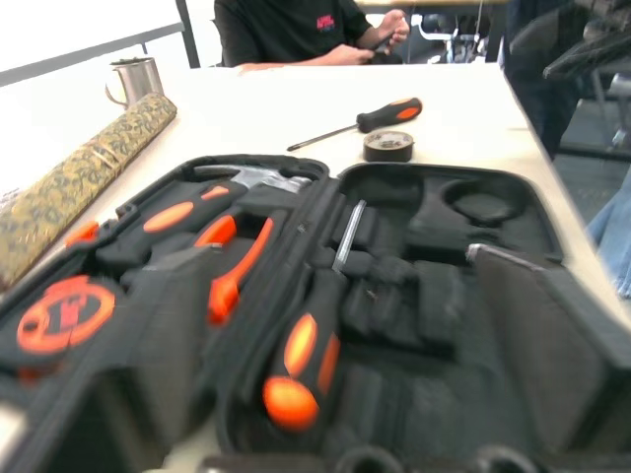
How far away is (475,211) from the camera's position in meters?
0.266

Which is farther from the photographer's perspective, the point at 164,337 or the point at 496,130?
the point at 496,130

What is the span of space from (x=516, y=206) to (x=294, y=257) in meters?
0.160

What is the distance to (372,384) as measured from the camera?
0.166 meters

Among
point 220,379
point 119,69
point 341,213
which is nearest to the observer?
point 220,379

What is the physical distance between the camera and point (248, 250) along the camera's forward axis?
246 mm

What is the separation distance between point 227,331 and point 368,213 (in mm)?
137

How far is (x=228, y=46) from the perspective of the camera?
108.6 centimetres

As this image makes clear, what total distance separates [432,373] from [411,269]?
5.8 centimetres

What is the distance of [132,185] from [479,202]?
31.5 cm

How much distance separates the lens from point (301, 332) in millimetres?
179

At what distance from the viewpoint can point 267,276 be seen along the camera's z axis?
0.689ft

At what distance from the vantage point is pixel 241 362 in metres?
0.168

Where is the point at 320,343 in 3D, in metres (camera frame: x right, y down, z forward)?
(0.002, 0.048, 0.176)

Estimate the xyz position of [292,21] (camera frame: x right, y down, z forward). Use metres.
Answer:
(-0.063, -0.585, 1.047)

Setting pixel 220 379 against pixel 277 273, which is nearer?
pixel 220 379

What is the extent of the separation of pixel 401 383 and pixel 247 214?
0.162 m

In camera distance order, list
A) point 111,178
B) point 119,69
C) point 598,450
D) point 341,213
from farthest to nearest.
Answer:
point 119,69 → point 111,178 → point 341,213 → point 598,450

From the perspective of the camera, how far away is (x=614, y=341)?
6.1 centimetres

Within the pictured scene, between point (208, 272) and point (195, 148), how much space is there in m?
0.388

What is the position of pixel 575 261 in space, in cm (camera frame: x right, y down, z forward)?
(16.5, 1.5, 24.7)

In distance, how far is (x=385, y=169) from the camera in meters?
0.313

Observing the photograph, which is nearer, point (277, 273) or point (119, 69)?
point (277, 273)
